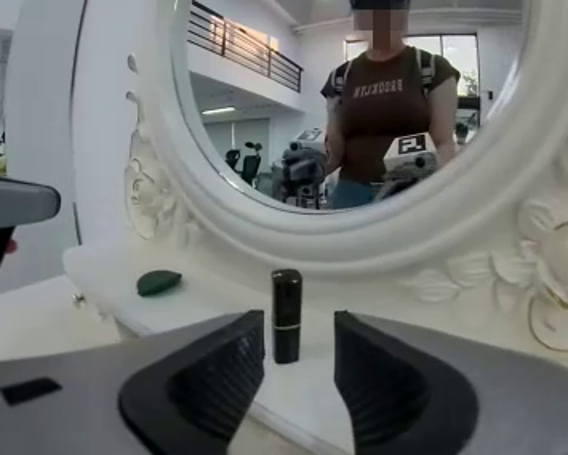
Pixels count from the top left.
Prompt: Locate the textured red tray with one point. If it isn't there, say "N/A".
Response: N/A

